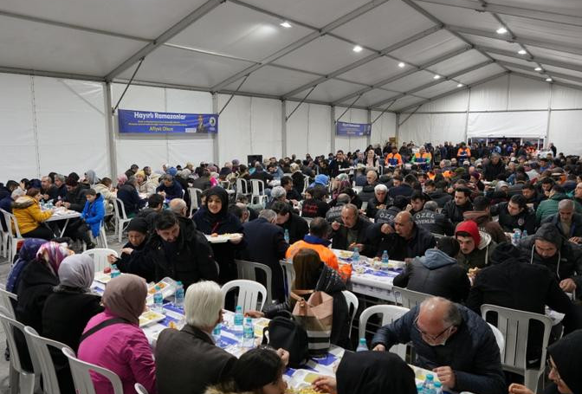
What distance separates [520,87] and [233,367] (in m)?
28.4

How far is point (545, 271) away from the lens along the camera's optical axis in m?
3.47

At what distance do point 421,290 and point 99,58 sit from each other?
35.0 feet

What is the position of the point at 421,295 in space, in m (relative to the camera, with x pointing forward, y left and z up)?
(3.72, -1.07, -0.82)

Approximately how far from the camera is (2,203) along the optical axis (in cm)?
808

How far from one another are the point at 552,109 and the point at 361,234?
79.8ft

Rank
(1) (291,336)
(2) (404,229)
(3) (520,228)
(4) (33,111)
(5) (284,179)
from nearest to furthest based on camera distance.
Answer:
(1) (291,336), (2) (404,229), (3) (520,228), (5) (284,179), (4) (33,111)

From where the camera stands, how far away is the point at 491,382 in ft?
8.16

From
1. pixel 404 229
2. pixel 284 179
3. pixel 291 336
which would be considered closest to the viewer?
pixel 291 336

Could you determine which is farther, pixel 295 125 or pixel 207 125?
pixel 295 125

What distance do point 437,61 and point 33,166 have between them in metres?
16.0

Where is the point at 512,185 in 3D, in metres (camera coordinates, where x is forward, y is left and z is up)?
(9.38, -4.47, 0.20)

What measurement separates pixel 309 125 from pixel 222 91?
246 inches

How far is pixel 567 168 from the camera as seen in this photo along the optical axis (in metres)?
12.8

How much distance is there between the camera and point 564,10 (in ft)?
29.1

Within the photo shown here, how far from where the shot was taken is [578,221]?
6352 mm

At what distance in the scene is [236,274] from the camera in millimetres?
5332

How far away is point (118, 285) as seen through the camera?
2616 mm

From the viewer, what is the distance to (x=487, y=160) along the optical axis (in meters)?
14.5

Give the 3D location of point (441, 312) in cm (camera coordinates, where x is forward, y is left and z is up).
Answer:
(258, -86, -66)

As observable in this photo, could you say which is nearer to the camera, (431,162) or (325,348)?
(325,348)

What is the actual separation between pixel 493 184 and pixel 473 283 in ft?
24.7
